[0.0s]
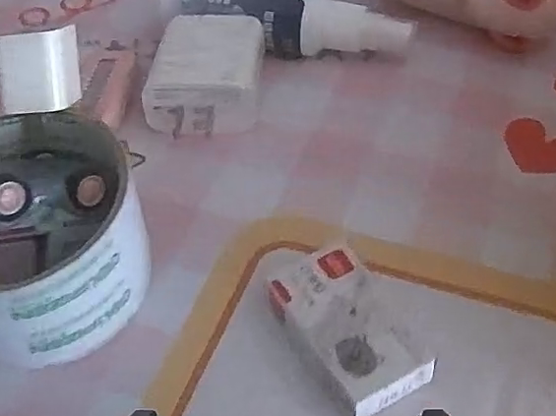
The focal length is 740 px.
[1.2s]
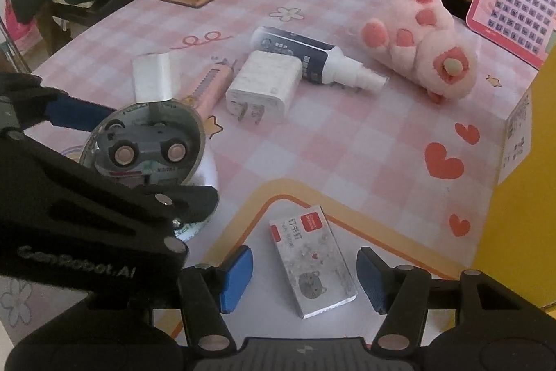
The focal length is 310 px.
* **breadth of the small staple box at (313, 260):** 30 millimetres
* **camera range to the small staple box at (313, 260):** 154 millimetres
